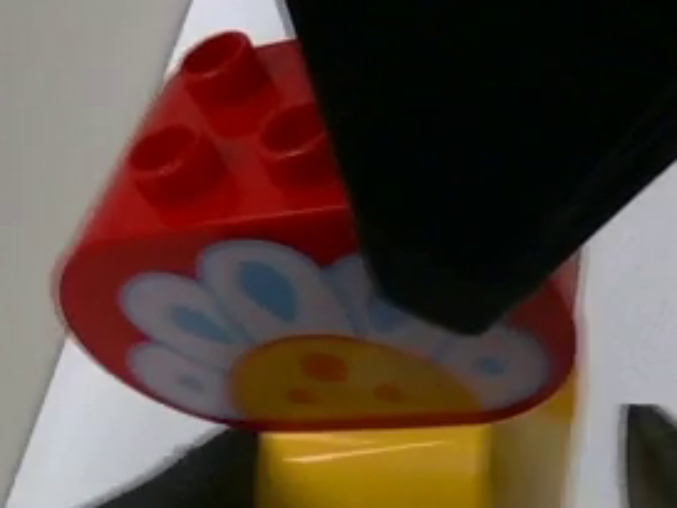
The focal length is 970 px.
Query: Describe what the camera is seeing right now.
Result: A red toy brick with a flower print sits above a yellow piece on a white surface, partly hidden by a large black shape in front.
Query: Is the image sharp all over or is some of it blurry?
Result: Some of it is blurry, especially the dark shapes along the bottom edge.
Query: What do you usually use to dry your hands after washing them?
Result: A towel
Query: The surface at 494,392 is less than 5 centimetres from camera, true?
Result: no
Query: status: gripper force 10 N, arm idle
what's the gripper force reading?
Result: 10 N
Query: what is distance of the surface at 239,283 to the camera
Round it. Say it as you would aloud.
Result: eleven centimetres
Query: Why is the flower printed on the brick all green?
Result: It isn't green; its petals are white and blue.
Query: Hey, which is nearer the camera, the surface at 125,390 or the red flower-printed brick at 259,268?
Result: the red flower-printed brick at 259,268
